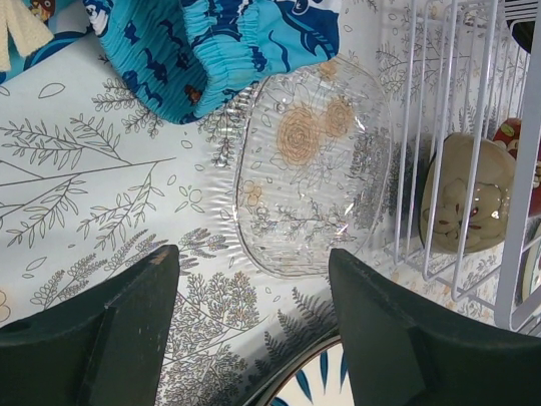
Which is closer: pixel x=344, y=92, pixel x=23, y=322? pixel x=23, y=322
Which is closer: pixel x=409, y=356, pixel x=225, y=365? pixel x=409, y=356
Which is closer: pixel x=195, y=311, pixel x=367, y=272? pixel x=367, y=272
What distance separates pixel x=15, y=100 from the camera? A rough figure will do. 155mm
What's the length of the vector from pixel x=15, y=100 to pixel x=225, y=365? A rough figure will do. 196mm
